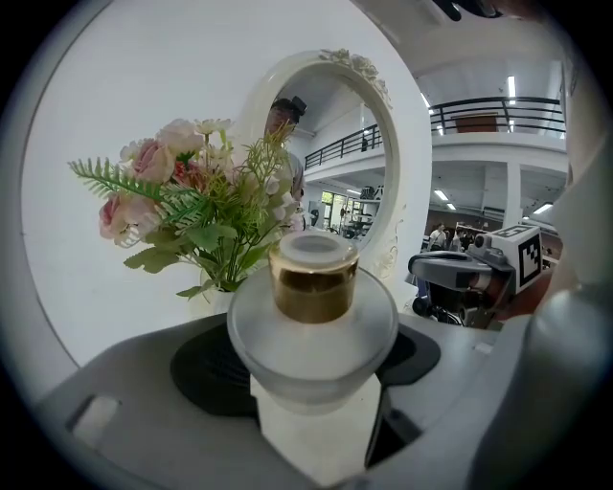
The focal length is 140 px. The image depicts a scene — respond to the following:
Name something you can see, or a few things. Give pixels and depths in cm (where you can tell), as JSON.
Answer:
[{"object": "flowers", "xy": [192, 206], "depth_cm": 9.0}, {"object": "small container", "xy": [311, 317]}]

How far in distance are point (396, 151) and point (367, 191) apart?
408.5cm

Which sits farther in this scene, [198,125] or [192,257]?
[192,257]

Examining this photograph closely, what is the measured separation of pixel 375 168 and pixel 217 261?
402.1 centimetres

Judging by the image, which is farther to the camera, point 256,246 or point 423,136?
point 423,136

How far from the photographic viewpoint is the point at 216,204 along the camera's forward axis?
11.1 centimetres

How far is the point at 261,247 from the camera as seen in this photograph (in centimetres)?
21.3

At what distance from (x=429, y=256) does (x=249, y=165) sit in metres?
0.238

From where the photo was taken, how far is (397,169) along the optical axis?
43.9 cm

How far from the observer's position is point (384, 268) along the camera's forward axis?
52.6cm

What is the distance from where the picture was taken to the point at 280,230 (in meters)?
0.218

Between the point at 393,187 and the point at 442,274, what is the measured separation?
1.430 feet

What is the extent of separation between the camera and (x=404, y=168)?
454 mm

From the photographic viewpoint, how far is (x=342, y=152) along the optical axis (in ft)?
12.984

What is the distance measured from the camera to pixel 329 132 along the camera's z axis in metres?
4.271

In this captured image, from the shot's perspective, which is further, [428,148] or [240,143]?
[428,148]

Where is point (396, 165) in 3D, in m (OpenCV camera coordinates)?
(0.314, -0.283, 0.437)

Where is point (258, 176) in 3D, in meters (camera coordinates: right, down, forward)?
(-0.050, -0.066, 0.131)
